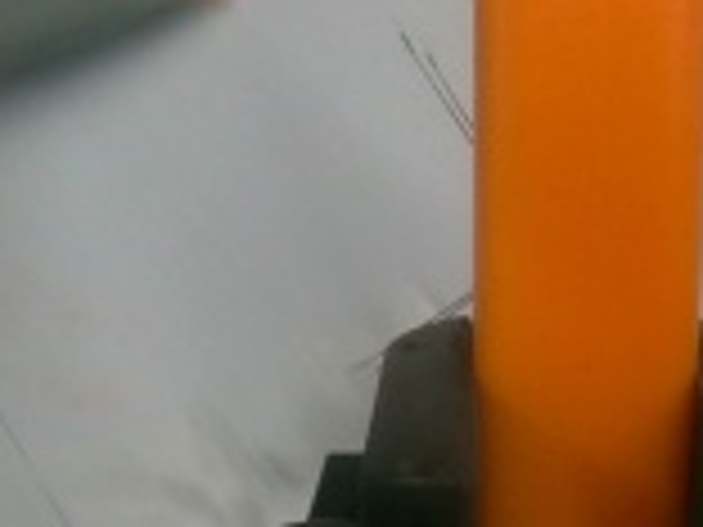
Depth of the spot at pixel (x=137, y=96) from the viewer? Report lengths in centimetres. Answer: about 30.3 centimetres
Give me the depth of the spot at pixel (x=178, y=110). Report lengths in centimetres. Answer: about 29.7 centimetres
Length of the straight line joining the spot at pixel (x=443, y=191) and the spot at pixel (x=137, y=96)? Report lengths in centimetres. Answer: about 9.9 centimetres
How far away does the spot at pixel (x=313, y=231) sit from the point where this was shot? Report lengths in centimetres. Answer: about 26.6 centimetres
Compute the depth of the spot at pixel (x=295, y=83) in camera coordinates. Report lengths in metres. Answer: about 0.294 metres
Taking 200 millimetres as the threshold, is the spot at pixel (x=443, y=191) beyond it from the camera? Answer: yep
